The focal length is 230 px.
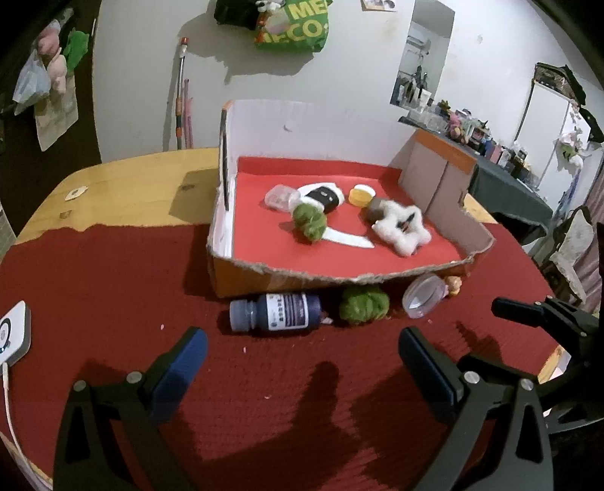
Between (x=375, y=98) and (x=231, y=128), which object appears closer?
(x=231, y=128)

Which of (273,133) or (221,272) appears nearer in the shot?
(221,272)

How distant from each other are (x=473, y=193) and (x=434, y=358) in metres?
1.059

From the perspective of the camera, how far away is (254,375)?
13.3 cm

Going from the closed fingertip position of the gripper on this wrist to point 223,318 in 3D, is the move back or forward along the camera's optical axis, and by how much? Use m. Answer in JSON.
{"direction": "forward", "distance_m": 0.027}

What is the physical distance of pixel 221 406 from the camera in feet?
0.379

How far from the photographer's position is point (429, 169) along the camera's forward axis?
0.945ft

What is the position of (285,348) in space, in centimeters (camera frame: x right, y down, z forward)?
(-1.2, 5.9, 15.0)

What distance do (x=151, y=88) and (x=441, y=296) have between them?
1.678 m

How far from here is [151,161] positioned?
342 millimetres

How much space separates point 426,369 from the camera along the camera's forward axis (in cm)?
7.5

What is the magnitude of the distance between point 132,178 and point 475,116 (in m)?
2.108

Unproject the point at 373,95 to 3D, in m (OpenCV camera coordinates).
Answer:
(0.468, -1.092, 1.183)

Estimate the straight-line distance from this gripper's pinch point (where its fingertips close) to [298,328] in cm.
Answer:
1.7

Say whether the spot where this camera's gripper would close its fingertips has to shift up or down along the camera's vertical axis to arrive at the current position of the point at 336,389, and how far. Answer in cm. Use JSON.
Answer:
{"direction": "down", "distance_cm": 4.8}

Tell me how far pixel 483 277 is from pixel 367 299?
20.6 centimetres

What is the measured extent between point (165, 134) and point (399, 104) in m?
1.587

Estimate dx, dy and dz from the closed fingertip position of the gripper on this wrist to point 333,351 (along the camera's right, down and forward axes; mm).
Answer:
(22, 28, 22)

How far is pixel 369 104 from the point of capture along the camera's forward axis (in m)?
1.230

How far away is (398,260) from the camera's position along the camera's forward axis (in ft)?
0.721

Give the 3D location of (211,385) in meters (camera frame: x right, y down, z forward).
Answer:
(-0.057, 0.078, 0.123)

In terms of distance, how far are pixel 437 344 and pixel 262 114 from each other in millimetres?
327

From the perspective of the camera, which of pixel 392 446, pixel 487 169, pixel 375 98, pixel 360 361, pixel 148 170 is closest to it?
pixel 392 446

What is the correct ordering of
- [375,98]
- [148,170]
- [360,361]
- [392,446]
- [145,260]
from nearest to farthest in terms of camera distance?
[392,446]
[360,361]
[145,260]
[148,170]
[375,98]

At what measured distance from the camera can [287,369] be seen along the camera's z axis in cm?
13.9

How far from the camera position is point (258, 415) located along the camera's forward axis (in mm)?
116

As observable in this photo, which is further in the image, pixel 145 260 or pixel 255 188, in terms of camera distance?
pixel 255 188
